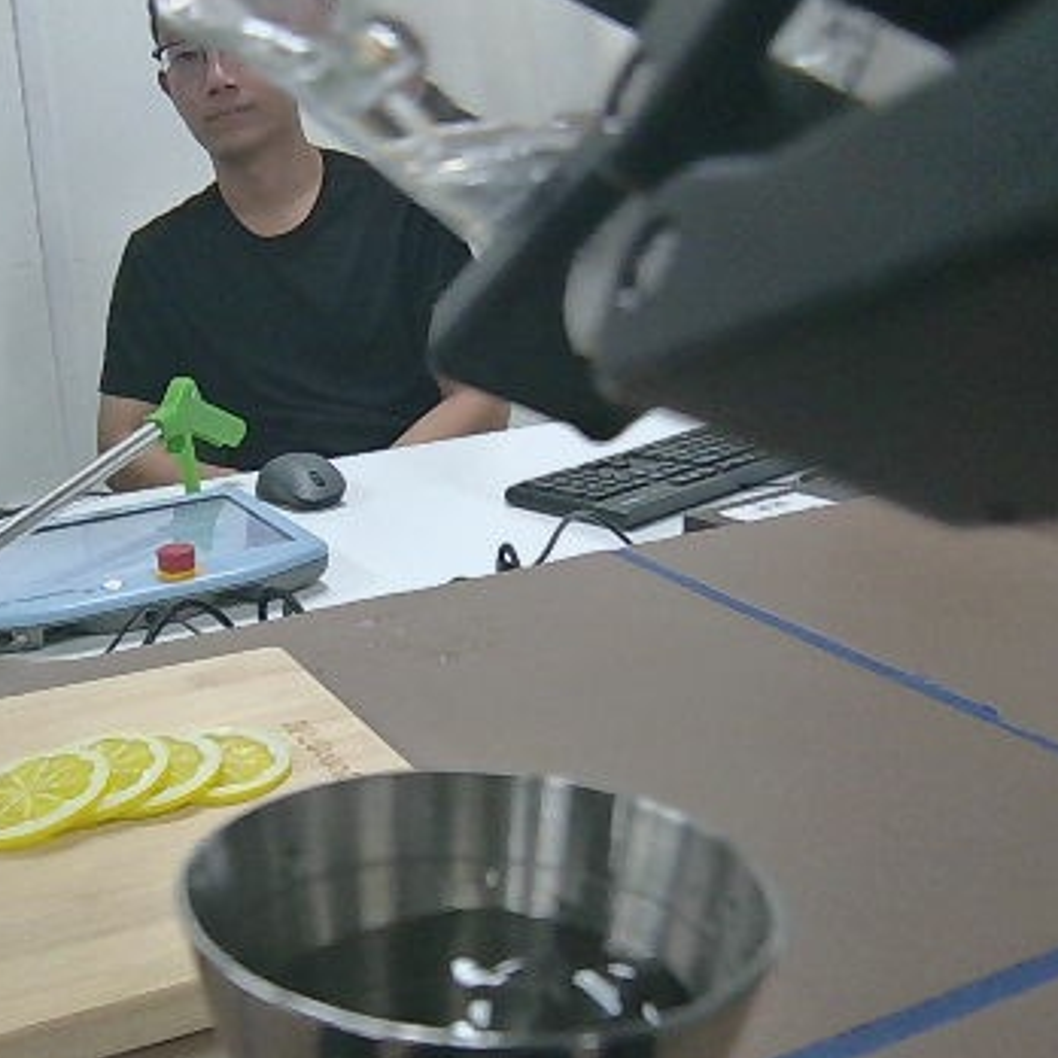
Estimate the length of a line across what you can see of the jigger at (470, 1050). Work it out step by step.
Actual size ≈ 3.7 cm
Opposite edges: (229, 1050), (731, 1050)
Size in pixels = 731 − 229 = 502 px
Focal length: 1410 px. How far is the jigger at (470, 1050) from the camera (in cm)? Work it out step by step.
Distance = focal length × actual size / size in pixels = 1410 × 3.7 / 502 = 10.4 cm
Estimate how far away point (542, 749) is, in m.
0.568
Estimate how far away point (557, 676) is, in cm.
63.8
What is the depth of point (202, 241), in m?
1.805
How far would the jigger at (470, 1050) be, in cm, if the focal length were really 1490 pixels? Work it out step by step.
Distance = focal length × actual size / size in pixels = 1490 × 3.7 / 502 = 11.0 cm
